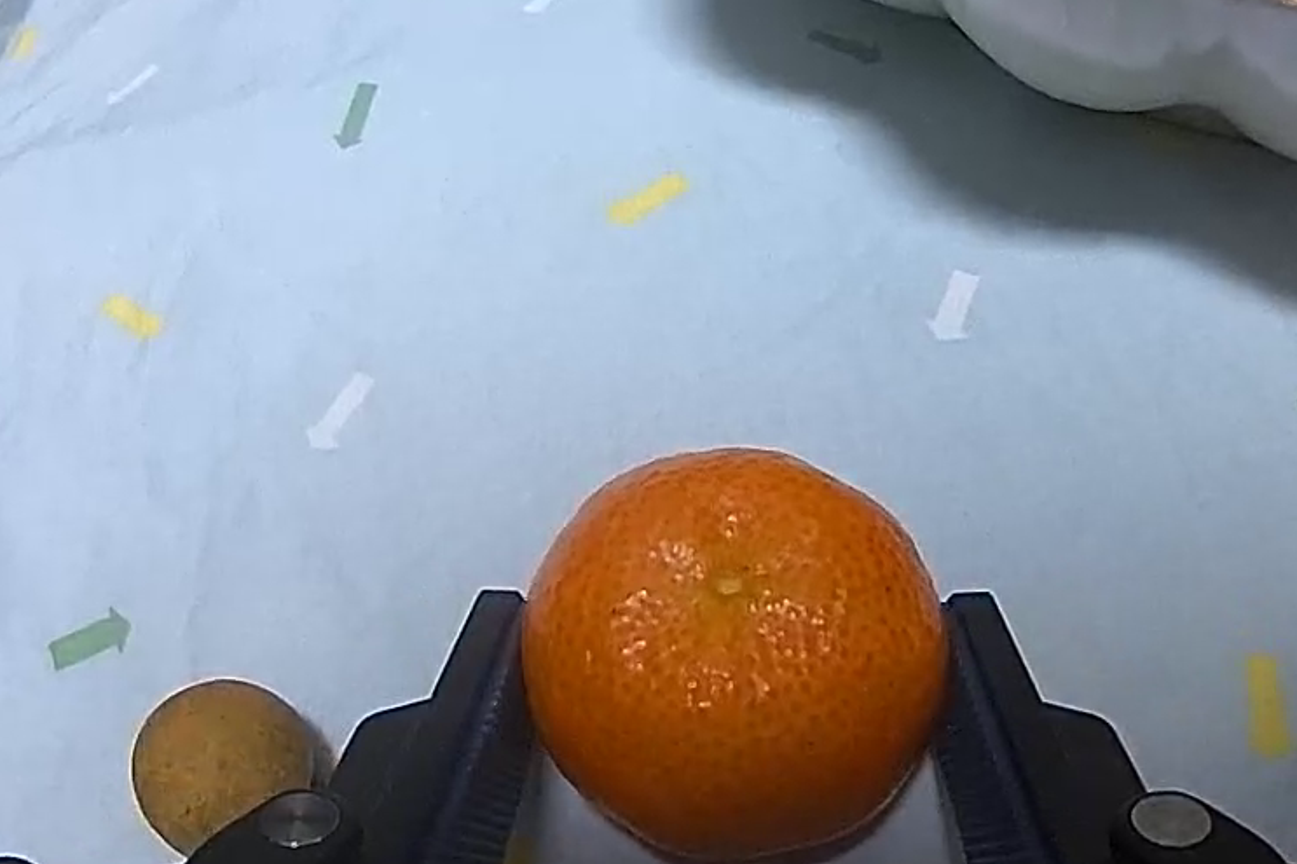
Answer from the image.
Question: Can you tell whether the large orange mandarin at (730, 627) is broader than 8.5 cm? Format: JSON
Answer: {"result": false}

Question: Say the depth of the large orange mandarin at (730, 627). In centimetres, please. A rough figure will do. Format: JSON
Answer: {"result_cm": 10}

